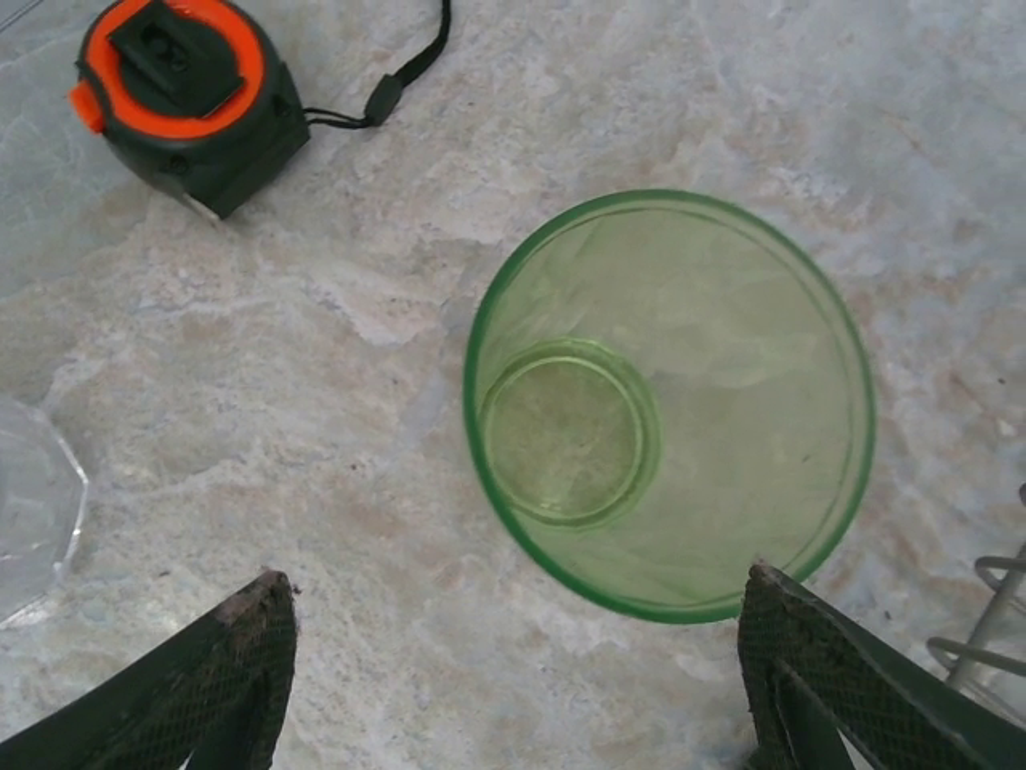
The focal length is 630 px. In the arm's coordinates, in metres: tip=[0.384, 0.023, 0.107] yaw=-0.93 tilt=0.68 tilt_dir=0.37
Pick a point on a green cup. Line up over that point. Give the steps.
Green cup: at (672, 401)
Going straight down, the gripper lands at: (449, 550)
Error right in the picture ≈ 0.076 m
Error up in the picture ≈ 0.048 m
Picture right, in the arm's axes = (cos(yaw), sin(yaw)) = (cos(-0.93), sin(-0.93)) = (0.598, -0.802)
Picture up, in the arm's axes = (-sin(yaw), cos(yaw)) = (0.802, 0.598)
Move = error right · picture right + error up · picture up = 0.076 · (0.598, -0.802) + 0.048 · (0.802, 0.598) = (0.084, -0.032) m
New position = tip + move = (0.384, 0.023) + (0.084, -0.032) = (0.468, -0.009) m
Length of the move = √(0.084² + (-0.032)²) = 0.090 m
Lined up before moving (within 0.02 m)? 0.090 ≥ 0.02, so no
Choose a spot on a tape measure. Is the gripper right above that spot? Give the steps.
Tape measure: at (189, 100)
Going straight down, the gripper lands at: (449, 550)
Error right in the picture ≈ -0.075 m
Error up in the picture ≈ 0.123 m
Picture right, in the arm's axes = (cos(yaw), sin(yaw)) = (cos(-0.93), sin(-0.93)) = (0.598, -0.802)
Picture up, in the arm's axes = (-sin(yaw), cos(yaw)) = (0.802, 0.598)
Move = error right · picture right + error up · picture up = -0.075 · (0.598, -0.802) + 0.123 · (0.802, 0.598) = (0.054, 0.134) m
New position = tip + move = (0.384, 0.023) + (0.054, 0.134) = (0.438, 0.157) m
Length of the move = √(0.054² + 0.134²) = 0.144 m
Lined up (within 0.02 m)? 0.144 ≥ 0.02, so no
